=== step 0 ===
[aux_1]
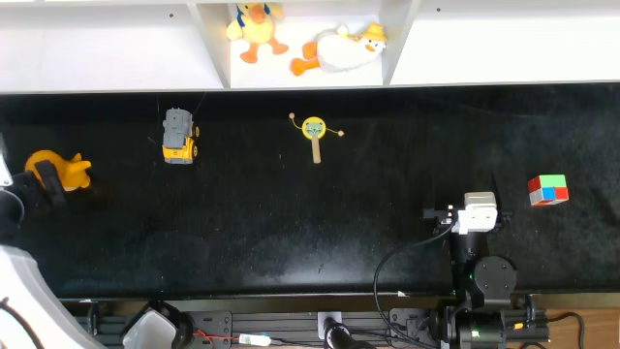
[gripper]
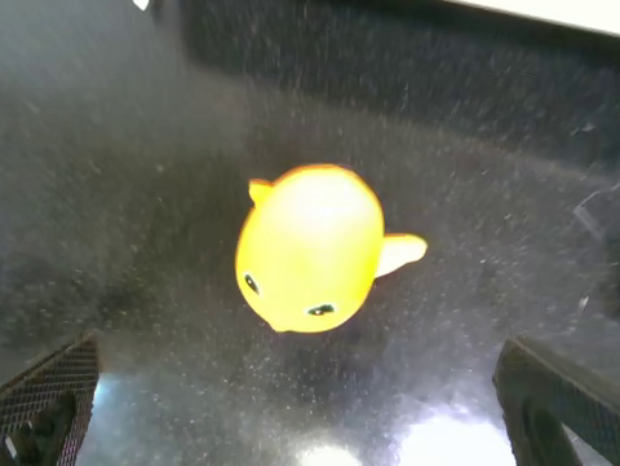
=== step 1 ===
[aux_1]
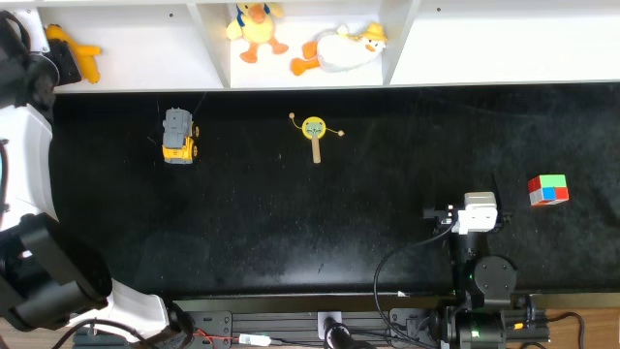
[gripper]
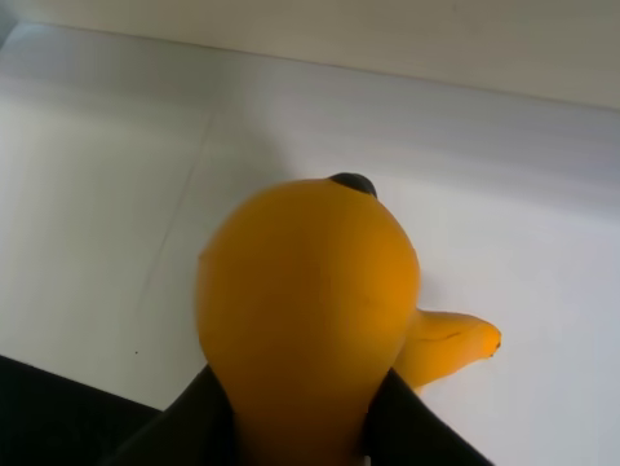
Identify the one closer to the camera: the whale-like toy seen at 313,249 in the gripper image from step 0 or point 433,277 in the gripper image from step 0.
The nearer one is the whale-like toy seen at 313,249 in the gripper image from step 0.
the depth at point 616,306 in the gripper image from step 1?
I'd estimate 188 mm.
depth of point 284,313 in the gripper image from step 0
That's 170 mm.
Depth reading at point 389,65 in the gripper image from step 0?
Around 328 mm.
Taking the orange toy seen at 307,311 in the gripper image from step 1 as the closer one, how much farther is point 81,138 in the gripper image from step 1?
152 mm behind.
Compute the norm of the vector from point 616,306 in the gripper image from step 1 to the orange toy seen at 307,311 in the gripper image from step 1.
I get 173 mm.
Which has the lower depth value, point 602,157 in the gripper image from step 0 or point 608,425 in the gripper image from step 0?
It's point 608,425 in the gripper image from step 0.
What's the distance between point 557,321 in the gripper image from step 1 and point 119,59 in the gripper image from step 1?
270 mm
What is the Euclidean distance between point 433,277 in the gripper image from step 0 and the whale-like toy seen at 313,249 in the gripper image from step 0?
Approximately 150 mm.
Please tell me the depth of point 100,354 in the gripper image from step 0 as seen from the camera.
Point 100,354 in the gripper image from step 0 sits about 286 mm away.
